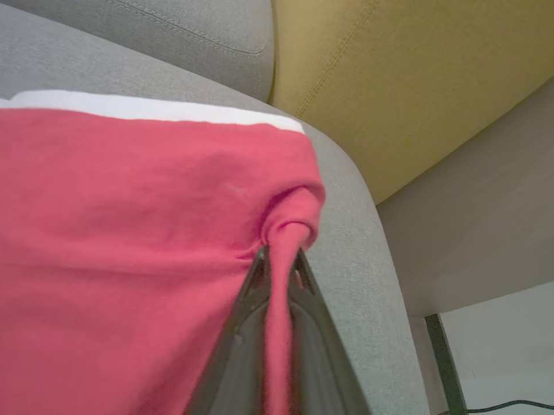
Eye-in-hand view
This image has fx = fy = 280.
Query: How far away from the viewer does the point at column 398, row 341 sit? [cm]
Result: 22.2 centimetres
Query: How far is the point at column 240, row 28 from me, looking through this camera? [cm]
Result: 43.5 centimetres
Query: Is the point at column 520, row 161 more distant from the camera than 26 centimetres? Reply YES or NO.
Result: YES
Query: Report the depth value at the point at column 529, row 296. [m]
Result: 0.557 metres
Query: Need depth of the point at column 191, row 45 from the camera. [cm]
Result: 37.5 centimetres
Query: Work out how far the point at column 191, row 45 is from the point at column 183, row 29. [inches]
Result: 0.8 inches
